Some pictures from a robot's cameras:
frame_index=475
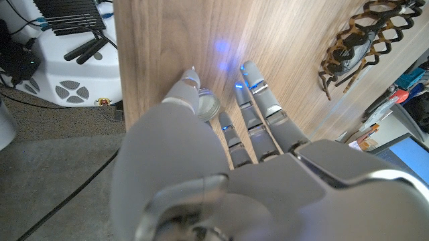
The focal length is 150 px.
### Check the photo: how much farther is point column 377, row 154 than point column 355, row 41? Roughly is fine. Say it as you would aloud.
Forty-eight centimetres.

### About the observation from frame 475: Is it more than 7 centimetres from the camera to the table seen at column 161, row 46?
Yes.

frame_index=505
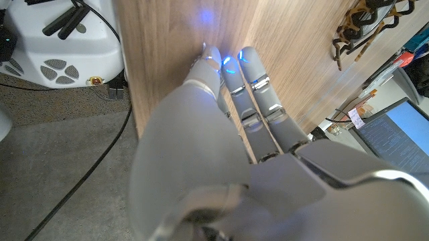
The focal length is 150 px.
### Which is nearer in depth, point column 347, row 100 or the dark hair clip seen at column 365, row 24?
The dark hair clip seen at column 365, row 24.

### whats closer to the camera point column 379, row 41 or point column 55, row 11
Point column 379, row 41.

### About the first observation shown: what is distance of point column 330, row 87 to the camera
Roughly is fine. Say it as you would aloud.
Thirty-one centimetres.

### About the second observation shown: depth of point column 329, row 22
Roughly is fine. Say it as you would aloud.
Twenty centimetres.

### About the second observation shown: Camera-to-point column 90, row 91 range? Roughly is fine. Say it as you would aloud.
Ninety-three centimetres.

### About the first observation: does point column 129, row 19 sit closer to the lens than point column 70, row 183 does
Yes.

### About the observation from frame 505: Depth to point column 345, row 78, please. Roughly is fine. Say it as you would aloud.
Forty centimetres.

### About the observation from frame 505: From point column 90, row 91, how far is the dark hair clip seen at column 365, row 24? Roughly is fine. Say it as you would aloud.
One hundred twenty-three centimetres.

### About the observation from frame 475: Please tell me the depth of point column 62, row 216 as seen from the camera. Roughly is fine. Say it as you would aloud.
Seventy-three centimetres.

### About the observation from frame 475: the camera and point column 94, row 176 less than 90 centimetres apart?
Yes.

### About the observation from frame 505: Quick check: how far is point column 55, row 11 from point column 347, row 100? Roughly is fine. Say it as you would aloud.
One hundred thirty-six centimetres.

